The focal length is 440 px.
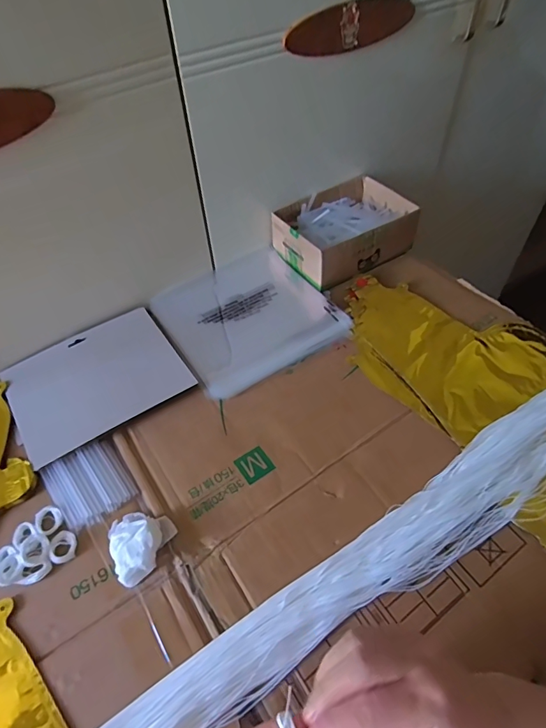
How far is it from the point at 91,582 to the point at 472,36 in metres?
0.873

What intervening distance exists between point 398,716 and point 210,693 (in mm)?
169

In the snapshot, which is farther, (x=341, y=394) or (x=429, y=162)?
(x=429, y=162)

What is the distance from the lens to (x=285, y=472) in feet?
1.508

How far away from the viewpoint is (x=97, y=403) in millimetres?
516

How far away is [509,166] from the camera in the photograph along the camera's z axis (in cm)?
127.7

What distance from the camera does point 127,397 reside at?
520 mm

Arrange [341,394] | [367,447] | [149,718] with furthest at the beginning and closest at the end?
[341,394], [367,447], [149,718]

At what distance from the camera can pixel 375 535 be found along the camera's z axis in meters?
0.403

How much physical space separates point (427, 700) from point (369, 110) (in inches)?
32.78

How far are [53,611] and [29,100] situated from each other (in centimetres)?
46.4

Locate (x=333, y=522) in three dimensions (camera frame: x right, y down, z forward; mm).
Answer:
(60, 156, 430)

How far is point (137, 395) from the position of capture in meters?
0.522

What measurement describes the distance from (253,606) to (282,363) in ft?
0.900

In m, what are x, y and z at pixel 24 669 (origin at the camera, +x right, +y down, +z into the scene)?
(-0.203, 0.250, 0.358)

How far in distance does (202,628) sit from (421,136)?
839 millimetres

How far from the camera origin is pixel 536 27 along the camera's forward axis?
101.8 cm

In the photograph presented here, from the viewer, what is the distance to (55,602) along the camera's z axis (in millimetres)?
391

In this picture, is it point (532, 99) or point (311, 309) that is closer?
point (311, 309)

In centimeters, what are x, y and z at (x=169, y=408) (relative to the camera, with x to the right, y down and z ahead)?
(-12.2, 5.3, 51.9)

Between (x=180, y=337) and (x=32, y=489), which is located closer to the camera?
(x=32, y=489)

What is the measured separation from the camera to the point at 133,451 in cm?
48.5

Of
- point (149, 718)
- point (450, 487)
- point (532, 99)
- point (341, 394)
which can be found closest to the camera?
point (149, 718)
